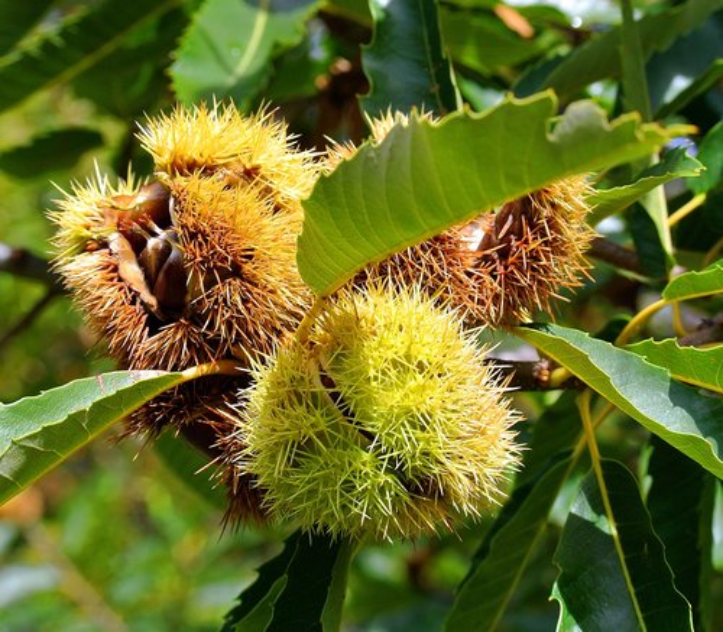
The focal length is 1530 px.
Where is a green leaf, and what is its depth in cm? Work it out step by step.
Position in the image: (454, 177)
Edge pixels: (301, 235), (674, 130)
Apparent size = √((674 − 301)² + (235 − 130)²) = 387 px
True size ≈ 9.0 cm
Distance = focal length × true size ÷ apparent size = 1530 × 9.0 ÷ 387 = 35.6 cm
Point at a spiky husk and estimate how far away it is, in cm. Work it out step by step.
Position in the image: (378, 420)
Edge pixels: (230, 443), (508, 402)
Apparent size = √((508 − 230)² + (443 − 402)²) = 281 px
True size ≈ 7.2 cm
Distance = focal length × true size ÷ apparent size = 1530 × 7.2 ÷ 281 = 39.2 cm
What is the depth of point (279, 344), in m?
0.41
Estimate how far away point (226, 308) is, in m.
0.41
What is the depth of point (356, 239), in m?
0.38
